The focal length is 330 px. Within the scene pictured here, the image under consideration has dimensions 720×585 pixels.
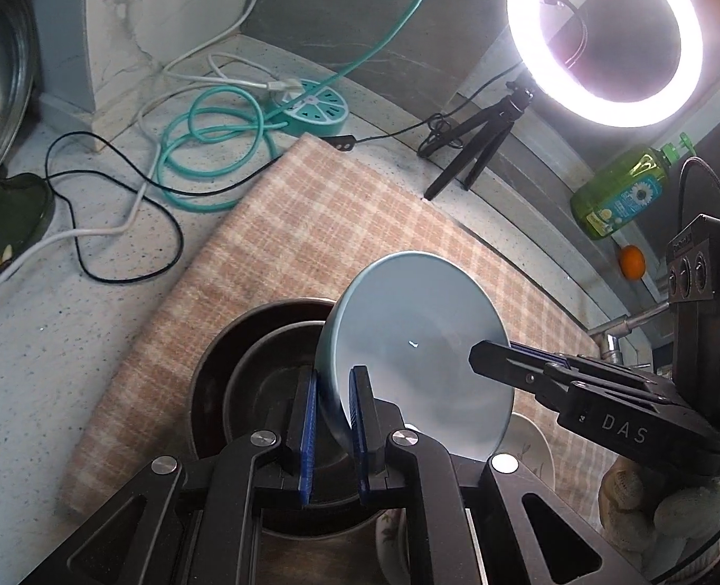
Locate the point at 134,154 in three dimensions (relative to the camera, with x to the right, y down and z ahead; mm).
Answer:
(-253, -159, 280)

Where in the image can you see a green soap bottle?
(620, 194)

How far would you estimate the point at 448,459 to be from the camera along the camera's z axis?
7.1 cm

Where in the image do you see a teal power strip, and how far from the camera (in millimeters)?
(314, 110), 382 millimeters

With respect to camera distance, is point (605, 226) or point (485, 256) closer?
point (485, 256)

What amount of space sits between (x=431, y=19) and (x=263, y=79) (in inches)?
10.72

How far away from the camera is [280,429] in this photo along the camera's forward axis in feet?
0.274

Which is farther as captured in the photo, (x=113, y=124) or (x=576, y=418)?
(x=113, y=124)

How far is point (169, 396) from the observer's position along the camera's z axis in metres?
0.196

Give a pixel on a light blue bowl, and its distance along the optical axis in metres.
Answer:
[419, 352], 0.169 metres

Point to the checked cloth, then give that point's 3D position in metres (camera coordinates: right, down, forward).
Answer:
(319, 236), at (-0.037, -0.052, 0.299)

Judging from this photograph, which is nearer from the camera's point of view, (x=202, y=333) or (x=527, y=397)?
(x=202, y=333)

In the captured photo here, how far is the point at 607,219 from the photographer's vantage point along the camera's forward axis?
17.05 inches

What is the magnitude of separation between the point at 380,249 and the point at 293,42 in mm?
368

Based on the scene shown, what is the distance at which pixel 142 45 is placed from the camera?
0.737 feet

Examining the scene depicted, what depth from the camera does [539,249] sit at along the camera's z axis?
53.3 cm

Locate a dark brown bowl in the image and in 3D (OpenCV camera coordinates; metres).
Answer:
(224, 342), at (-0.073, 0.027, 0.165)

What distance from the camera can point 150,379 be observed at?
0.193 metres

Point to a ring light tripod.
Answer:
(477, 147)

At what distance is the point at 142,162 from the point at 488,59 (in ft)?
1.767

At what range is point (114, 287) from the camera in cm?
22.8

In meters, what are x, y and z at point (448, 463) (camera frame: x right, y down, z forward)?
(0.022, 0.041, 0.069)

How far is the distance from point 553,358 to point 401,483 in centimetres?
12.4
